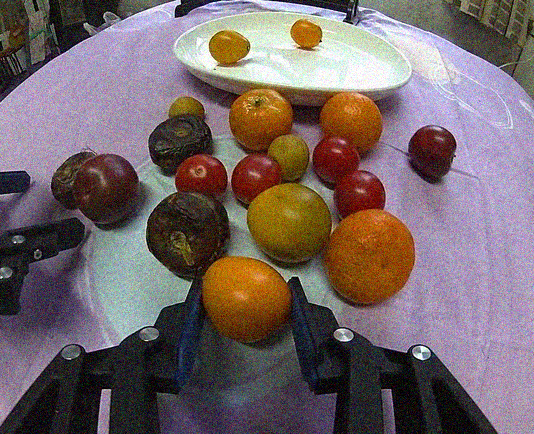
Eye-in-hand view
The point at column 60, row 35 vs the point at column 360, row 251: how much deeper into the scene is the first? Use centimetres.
approximately 96 cm

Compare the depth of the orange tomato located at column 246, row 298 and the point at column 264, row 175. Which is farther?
the point at column 264, row 175

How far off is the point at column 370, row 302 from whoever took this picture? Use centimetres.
approximately 11 cm

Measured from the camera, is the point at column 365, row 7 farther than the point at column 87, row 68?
yes

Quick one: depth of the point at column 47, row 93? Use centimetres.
approximately 25 cm

